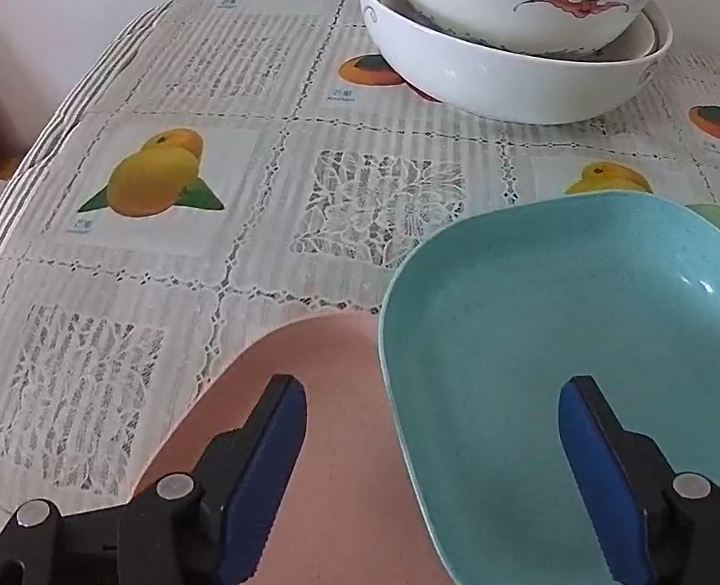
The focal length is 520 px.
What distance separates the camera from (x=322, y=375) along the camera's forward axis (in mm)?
190

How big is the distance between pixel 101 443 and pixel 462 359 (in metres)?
0.149

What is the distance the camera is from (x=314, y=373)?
0.189m

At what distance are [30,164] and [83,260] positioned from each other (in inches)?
4.31

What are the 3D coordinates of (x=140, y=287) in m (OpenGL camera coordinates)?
(-0.104, 0.001, -0.228)

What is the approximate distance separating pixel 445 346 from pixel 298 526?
0.268 feet

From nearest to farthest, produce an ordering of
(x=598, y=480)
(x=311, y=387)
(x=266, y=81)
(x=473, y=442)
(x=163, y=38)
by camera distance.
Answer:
(x=598, y=480), (x=473, y=442), (x=311, y=387), (x=266, y=81), (x=163, y=38)

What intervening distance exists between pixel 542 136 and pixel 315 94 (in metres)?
0.141

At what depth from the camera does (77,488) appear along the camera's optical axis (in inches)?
6.99

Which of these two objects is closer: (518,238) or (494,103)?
(518,238)

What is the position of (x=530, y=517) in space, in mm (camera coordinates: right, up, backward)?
(51, -71, -144)

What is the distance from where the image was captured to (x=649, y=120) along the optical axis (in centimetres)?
29.2

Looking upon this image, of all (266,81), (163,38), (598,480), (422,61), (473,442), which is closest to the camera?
(598,480)

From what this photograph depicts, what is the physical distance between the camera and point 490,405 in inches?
6.48

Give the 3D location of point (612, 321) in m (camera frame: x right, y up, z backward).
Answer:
(0.092, -0.012, -0.173)

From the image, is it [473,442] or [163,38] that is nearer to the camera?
[473,442]

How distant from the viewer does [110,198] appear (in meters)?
0.260

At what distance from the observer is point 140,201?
0.845 ft

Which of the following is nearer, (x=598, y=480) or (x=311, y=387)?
(x=598, y=480)

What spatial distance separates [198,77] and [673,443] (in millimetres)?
342

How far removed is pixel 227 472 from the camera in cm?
8.4

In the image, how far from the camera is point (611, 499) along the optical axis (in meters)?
0.078

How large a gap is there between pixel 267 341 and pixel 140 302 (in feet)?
0.260
